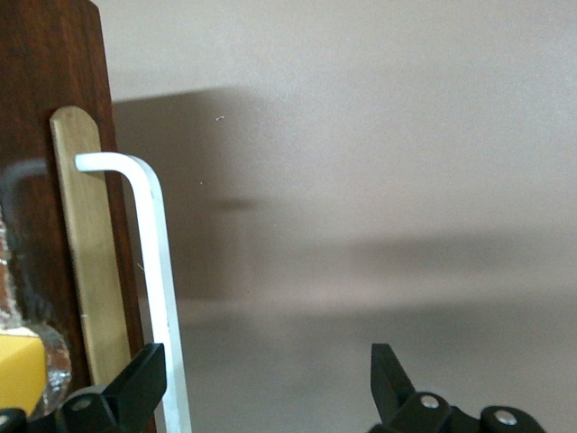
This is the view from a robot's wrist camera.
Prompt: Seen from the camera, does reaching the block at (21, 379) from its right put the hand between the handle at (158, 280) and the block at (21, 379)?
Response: Yes

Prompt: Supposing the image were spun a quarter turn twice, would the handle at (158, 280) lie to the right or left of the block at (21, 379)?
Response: Left

